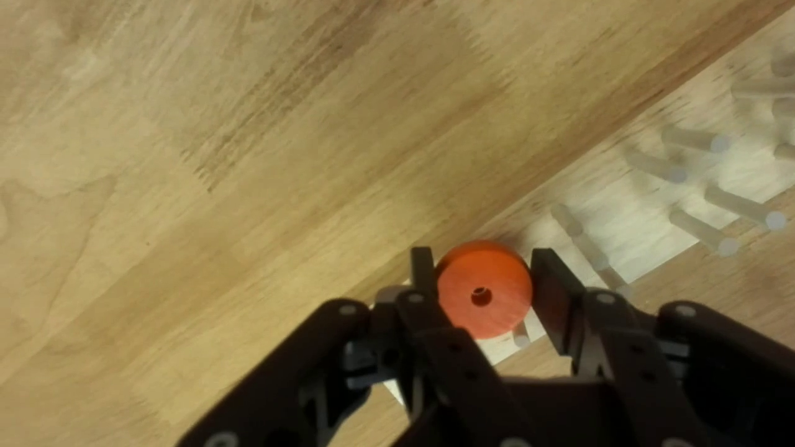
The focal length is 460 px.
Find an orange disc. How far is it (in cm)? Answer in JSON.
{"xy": [500, 284], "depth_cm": 15.9}
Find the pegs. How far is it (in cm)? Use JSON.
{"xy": [741, 208], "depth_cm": 14.9}
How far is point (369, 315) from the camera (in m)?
0.122
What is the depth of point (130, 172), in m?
0.215
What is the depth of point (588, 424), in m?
0.084
